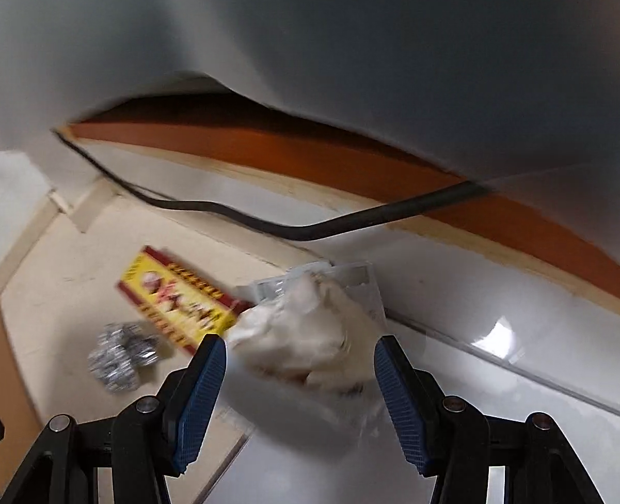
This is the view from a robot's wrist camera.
* **point (250,127) vs point (53,367) nearer:** Point (250,127)
* **extra depth of point (162,269) over point (382,489):** 11.5 cm
* **point (162,269) to point (53,367) straight line:** 21.4 cm
* **sensor-to-point (252,248) distance:** 28.8 cm
* **closer one (point (297,196), point (147,434)):** Point (147,434)
* **distance point (147,434) to point (297,196):** 14.3 cm
